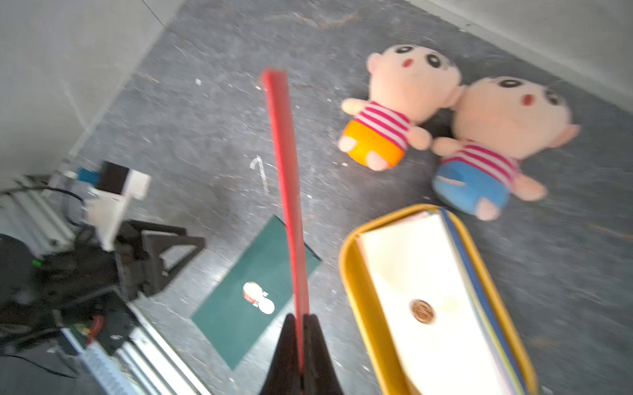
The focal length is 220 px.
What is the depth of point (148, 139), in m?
0.435
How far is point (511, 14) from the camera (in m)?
0.345
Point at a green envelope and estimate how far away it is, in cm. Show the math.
Pixel: (231, 321)
Endpoints: (228, 272), (278, 312)
Span in the image = √((278 - 228)² + (312 - 272)²) = 64 px
Actual span ≈ 10.4 cm
Depth = focal length × actual span / span in the image = 220 × 10.4 / 64 = 35.8 cm
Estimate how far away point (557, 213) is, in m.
0.319
